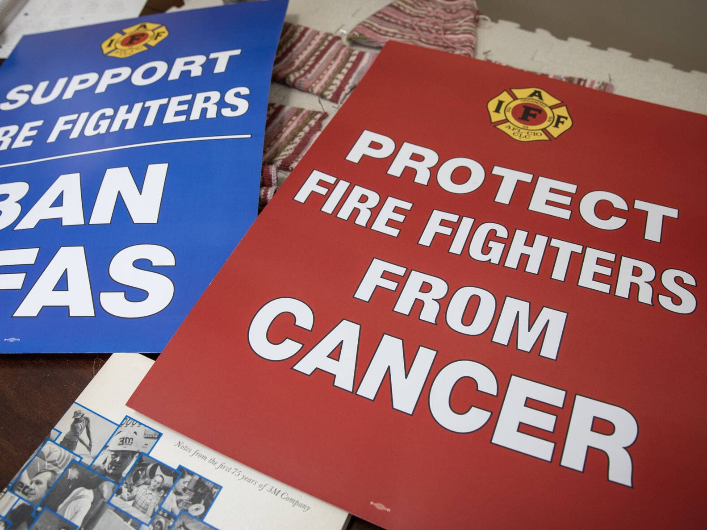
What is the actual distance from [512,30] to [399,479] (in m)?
0.77

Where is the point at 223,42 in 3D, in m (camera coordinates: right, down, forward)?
(-0.21, -0.35, 0.85)

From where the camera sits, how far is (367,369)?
55 cm

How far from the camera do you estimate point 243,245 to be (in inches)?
25.0

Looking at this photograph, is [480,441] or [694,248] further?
[694,248]

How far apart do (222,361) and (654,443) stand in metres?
0.42

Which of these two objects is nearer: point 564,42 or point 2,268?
point 2,268

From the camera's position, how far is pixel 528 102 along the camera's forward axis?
772 mm

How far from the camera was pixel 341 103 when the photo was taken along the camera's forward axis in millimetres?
816

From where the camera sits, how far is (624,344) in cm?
56

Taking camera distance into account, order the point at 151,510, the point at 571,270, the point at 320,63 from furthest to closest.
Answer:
1. the point at 320,63
2. the point at 571,270
3. the point at 151,510

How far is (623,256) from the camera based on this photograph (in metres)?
0.63

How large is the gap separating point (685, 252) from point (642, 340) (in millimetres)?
143

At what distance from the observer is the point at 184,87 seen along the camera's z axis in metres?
0.81

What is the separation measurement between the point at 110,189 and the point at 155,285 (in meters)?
0.17

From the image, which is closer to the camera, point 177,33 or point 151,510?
point 151,510

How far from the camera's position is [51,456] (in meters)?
0.52

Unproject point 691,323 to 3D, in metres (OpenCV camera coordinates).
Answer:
(0.35, 0.06, 0.58)

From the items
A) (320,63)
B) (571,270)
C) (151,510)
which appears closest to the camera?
(151,510)

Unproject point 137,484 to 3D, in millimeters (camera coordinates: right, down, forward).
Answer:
(-205, 208, 504)

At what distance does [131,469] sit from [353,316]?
0.27 meters

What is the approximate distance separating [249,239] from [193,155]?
17 cm

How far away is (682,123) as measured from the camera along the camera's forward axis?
2.48ft
